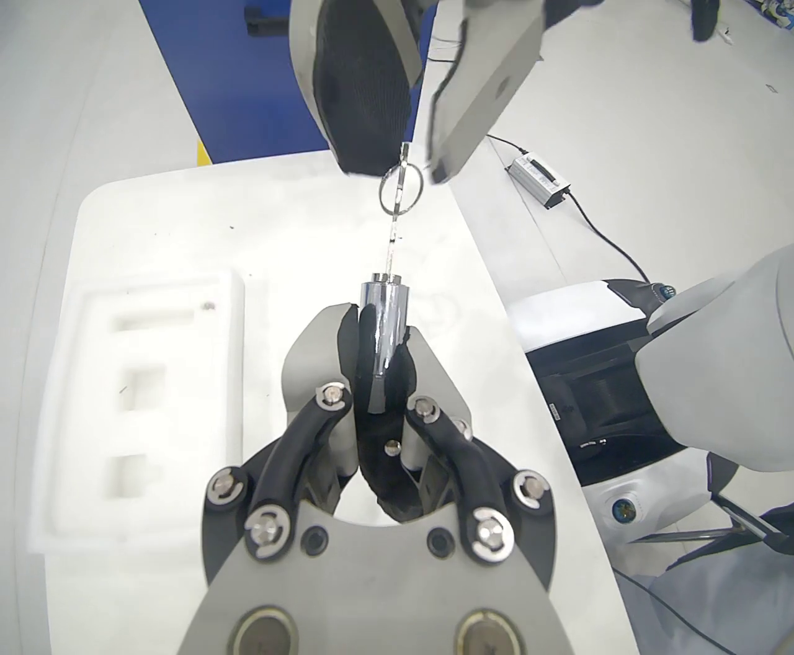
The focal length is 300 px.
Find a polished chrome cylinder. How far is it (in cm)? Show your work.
Pixel: (384, 299)
Opposite edges: (375, 413), (386, 274)
Size in the image = sqrt((386 - 375)**2 + (413 - 274)**2) = 139 px
Physical size ~ 5.1 cm
Depth = focal length * physical size / size in the image = 300 * 5.1 / 139 = 11.0 cm
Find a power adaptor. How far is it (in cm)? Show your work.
Pixel: (533, 173)
Opposite edges: (516, 158), (562, 199)
Size in the image = sqrt((562 - 516)**2 + (199 - 158)**2) = 62 px
Physical size ~ 28.4 cm
Depth = focal length * physical size / size in the image = 300 * 28.4 / 62 = 137.4 cm
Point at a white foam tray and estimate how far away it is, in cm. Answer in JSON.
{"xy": [141, 408], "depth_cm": 30.9}
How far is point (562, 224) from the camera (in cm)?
130.4
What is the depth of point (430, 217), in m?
0.476
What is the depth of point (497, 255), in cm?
121.5
